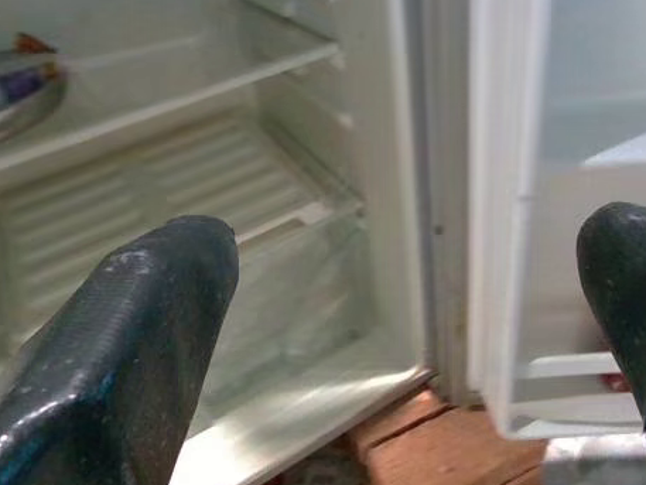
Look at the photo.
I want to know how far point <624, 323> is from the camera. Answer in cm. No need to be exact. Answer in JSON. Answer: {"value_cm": 8}
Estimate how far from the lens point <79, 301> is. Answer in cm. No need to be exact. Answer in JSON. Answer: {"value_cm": 7}
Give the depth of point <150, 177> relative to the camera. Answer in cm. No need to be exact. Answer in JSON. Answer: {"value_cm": 76}
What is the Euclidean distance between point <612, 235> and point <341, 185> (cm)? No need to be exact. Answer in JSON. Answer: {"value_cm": 62}
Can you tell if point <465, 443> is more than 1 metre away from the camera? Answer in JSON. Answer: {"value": false}
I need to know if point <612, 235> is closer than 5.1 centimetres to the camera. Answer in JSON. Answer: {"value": false}
